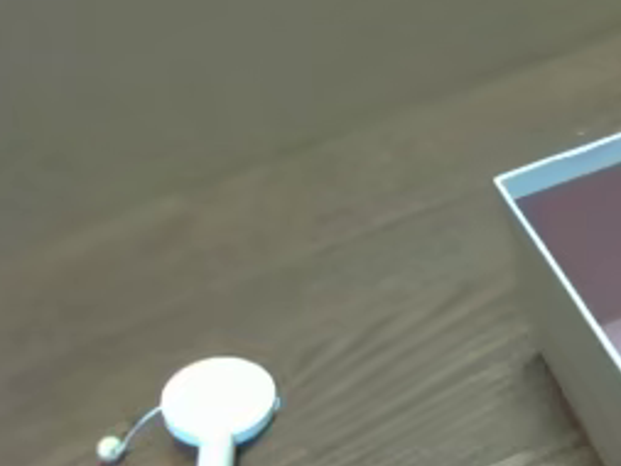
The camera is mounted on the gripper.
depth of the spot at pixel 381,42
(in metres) It's 0.586 m away.
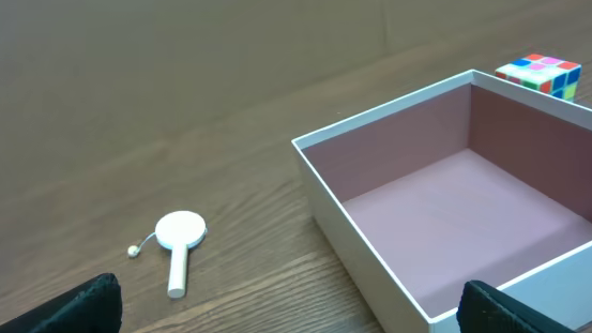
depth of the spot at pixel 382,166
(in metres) It's 0.348 m away.
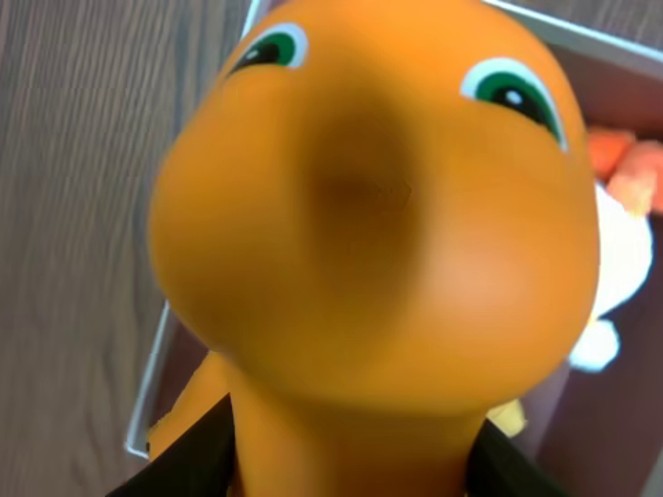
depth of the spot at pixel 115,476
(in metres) It's 0.282 m away.
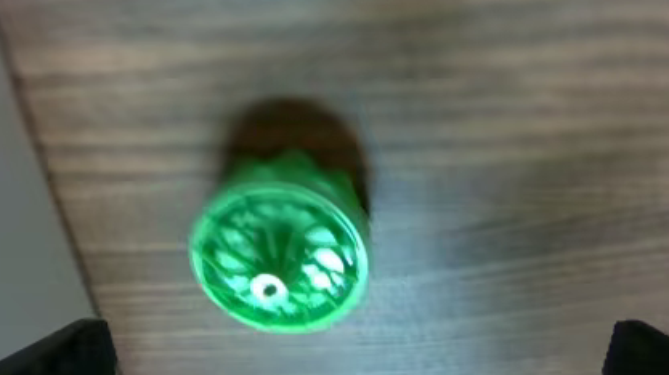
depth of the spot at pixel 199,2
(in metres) It's 0.143 m away.
